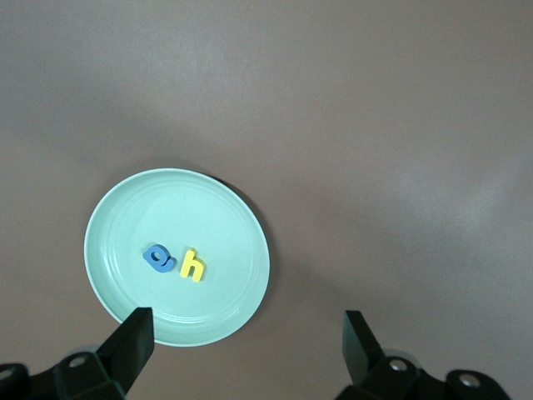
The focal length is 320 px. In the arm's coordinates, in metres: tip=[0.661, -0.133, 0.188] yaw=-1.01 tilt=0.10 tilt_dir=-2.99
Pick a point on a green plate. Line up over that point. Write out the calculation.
Green plate: at (225, 225)
Going straight down, the gripper lands at: (265, 235)
Error right in the image ≈ -0.044 m
Error up in the image ≈ 0.005 m
Image right, in the arm's axes = (cos(yaw), sin(yaw)) = (cos(-1.01), sin(-1.01)) = (0.532, -0.847)
Image up, in the arm's axes = (-sin(yaw), cos(yaw)) = (0.847, 0.532)
Move = error right * image right + error up * image up = -0.044 * (0.532, -0.847) + 0.005 * (0.847, 0.532) = (-0.019, 0.040) m
New position = tip + move = (0.661, -0.133) + (-0.019, 0.040) = (0.642, -0.093) m
Length of the move = sqrt((-0.019)^2 + 0.040^2) = 0.044 m
Lined up to begin with (within 0.02 m)? 0.044 >= 0.02, so no
